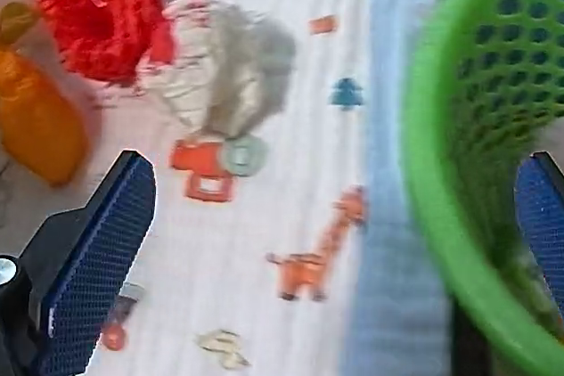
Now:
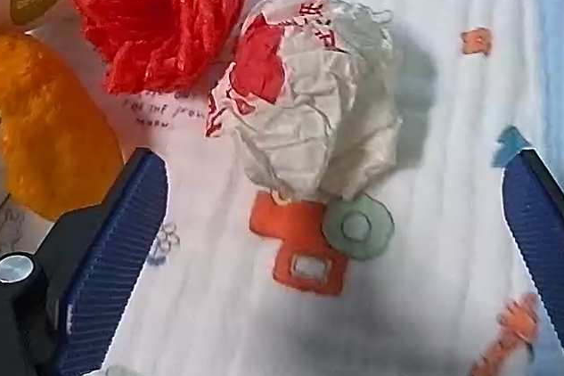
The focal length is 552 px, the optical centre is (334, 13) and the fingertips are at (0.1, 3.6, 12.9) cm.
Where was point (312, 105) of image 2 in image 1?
[195, 64]
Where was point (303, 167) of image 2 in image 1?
[195, 107]
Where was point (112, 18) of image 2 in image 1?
[70, 24]
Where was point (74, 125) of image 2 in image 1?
[47, 102]
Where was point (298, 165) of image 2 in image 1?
[191, 106]
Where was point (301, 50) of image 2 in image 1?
[186, 29]
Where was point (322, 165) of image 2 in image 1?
[208, 105]
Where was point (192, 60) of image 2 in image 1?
[124, 49]
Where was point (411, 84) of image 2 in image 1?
[277, 58]
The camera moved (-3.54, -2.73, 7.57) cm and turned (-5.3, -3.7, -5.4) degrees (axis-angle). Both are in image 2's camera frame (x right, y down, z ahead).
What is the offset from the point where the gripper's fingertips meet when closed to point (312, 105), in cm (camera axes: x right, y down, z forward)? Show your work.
Match in image 1: (195, 64)
Lens distortion: small
Without the rotation = (195, 64) rotated by (5.3, 3.7, 5.4) degrees = (231, 1)
Shift in y = 1 − 105 = -104 px
Pixels from centre = 1 − 13 = -12 px
Depth = (focal length × move down − pixels from centre × move ahead) ÷ shift = (552 × (-2.73) − (-12) × 7.57) ÷ (-104) = (-1506.96 − (-90.84)) ÷ (-104) = -1416.12 ÷ (-104) = 13.6 cm
Right of the camera = (x − centre x) × depth ÷ focal length = (312 − 334) × 13.6 ÷ 552 = -0.5 cm
Down from the camera = (y − centre y) × depth ÷ focal length = (105 − 13) × 13.6 ÷ 552 = 2.3 cm
From the fingertips = (right, down, depth) − fingertips = (-0.5, 2.3, 13.6) − (0.1, 3.6, 12.9) = (-0.6, -1.3, 0.7) cm
If I closed now, would that point be between the fingertips? maybe
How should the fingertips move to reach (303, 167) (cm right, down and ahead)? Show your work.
Match in image 1: (195, 107)
Lens distortion: small
Without the rotation = (195, 107) rotated by (5.3, 3.7, 5.4) degrees = (228, 43)
Shift in y = 43 − 167 = -124 px
Pixels from centre = 43 − 13 = 30 px
Depth = (focal length × move down − pixels from centre × move ahead) ÷ shift = (552 × (-2.73) − 30 × 7.57) ÷ (-124) = (-1506.96 − 227.1) ÷ (-124) = -1734.06 ÷ (-124) = 14.0 cm
Right of the camera = (x − centre x) × depth ÷ focal length = (303 − 334) × 14.0 ÷ 552 = -0.8 cm
Down from the camera = (y − centre y) × depth ÷ focal length = (167 − 13) × 14.0 ÷ 552 = 3.9 cm
From the fingertips = (right, down, depth) − fingertips = (-0.8, 3.9, 14.0) − (0.1, 3.6, 12.9) = (-0.9, 0.3, 1.1) cm
If I closed now, would that point be between the fingertips? maybe
